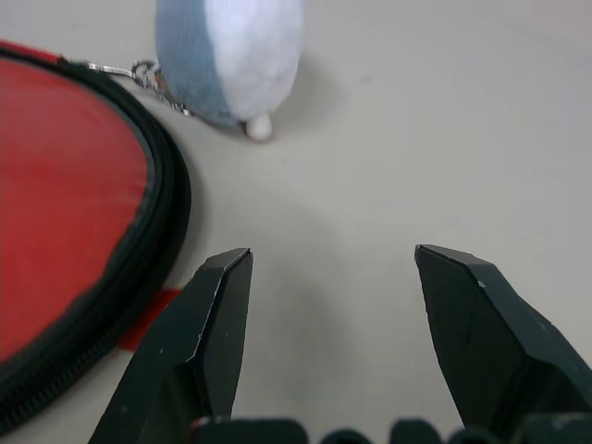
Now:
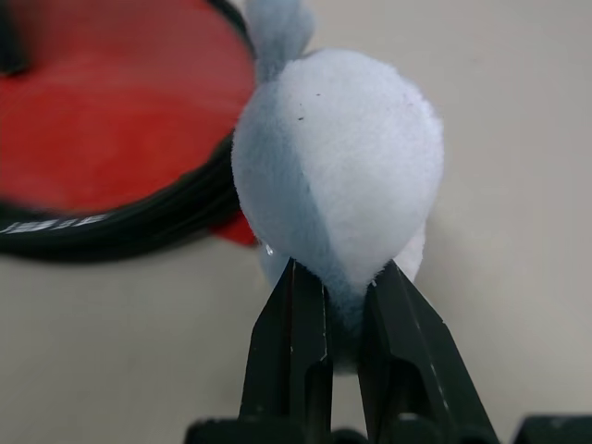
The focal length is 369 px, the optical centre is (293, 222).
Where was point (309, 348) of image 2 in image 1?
on the gripper
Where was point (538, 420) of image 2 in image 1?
on the gripper
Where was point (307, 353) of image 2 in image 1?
on the gripper
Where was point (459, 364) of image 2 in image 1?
on the gripper
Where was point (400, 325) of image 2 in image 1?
on the gripper
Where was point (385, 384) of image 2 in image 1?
on the gripper
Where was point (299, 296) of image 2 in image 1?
on the gripper
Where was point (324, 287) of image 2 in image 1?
on the gripper
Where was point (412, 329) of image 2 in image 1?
on the gripper
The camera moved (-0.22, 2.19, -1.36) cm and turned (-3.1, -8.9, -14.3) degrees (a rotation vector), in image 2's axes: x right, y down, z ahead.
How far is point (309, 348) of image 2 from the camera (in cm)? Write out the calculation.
Match in image 1: it moves with the camera, so can't triangulate
Depth by eye ≈ 6.1 cm
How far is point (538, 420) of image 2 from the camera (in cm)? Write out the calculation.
Match in image 1: it moves with the camera, so can't triangulate
Depth by eye ≈ 5.1 cm
